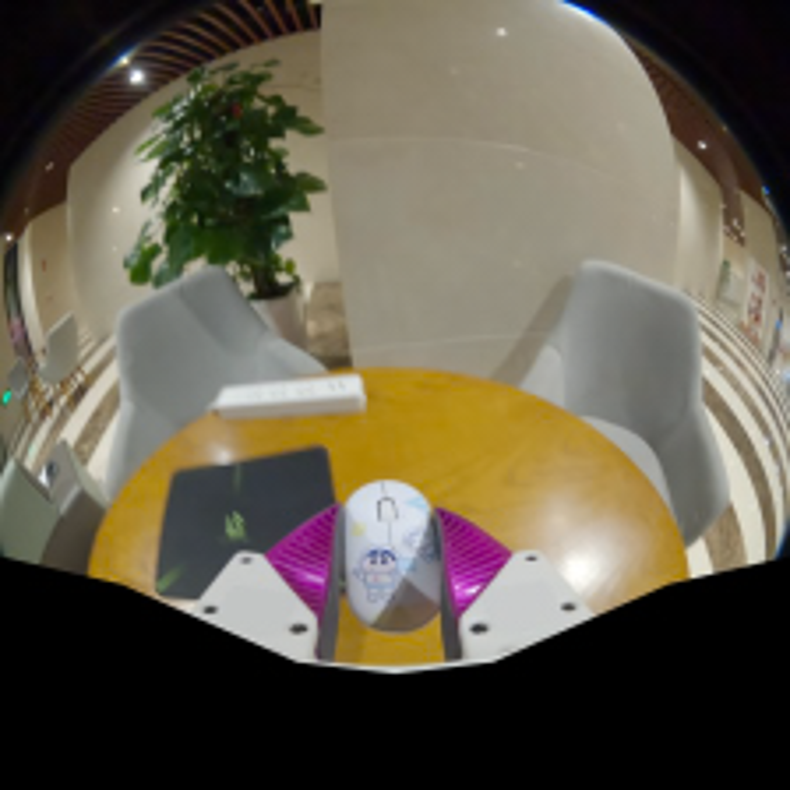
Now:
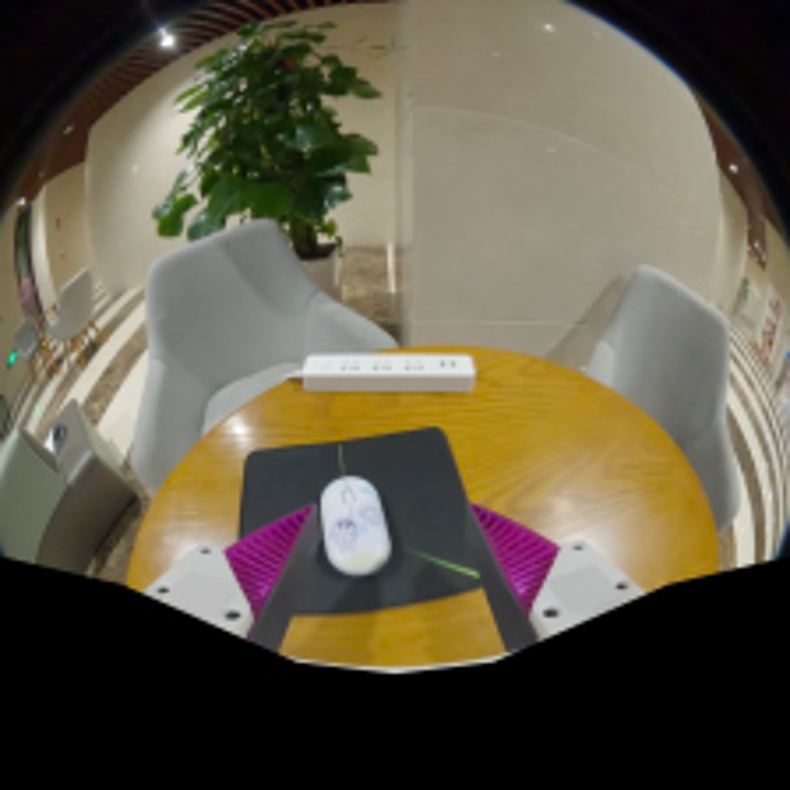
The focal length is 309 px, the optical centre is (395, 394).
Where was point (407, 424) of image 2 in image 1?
[297, 445]
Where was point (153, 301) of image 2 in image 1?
[122, 348]
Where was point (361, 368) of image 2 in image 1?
[262, 396]
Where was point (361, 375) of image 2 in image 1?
[262, 402]
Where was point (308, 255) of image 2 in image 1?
[268, 295]
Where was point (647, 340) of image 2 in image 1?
[599, 337]
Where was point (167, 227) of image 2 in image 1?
[138, 275]
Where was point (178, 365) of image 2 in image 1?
[146, 405]
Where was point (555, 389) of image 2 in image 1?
[456, 400]
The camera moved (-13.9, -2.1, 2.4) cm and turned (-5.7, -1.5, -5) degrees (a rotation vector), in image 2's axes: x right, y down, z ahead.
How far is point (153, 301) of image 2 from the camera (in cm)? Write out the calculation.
In image 1: (122, 348)
Lens distortion: too large to triangulate
Estimated depth: about 67.1 cm
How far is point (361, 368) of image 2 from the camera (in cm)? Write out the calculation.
In image 1: (262, 396)
Lens distortion: too large to triangulate
Estimated depth: about 41.6 cm
